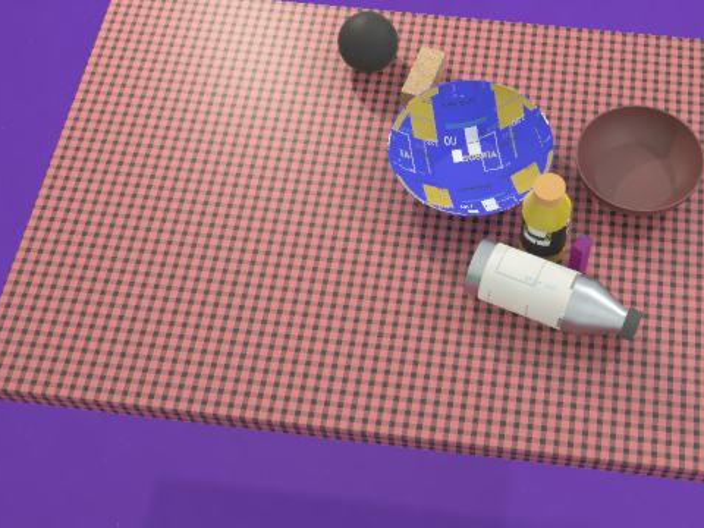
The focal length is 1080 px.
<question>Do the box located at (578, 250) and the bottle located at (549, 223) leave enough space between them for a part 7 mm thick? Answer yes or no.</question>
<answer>yes</answer>
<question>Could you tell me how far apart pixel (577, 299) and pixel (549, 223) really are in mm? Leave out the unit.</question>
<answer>77</answer>
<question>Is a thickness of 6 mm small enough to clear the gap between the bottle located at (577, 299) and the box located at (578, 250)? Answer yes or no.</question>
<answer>yes</answer>
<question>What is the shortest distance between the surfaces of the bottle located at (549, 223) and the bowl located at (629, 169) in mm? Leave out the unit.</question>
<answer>41</answer>
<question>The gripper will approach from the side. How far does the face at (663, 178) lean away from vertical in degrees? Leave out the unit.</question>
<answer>90</answer>
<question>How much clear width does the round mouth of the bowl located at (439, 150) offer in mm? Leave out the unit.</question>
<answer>167</answer>
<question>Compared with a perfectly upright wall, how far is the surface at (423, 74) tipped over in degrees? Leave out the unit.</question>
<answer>90</answer>
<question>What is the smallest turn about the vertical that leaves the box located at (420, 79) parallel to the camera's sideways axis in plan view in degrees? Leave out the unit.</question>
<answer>68</answer>
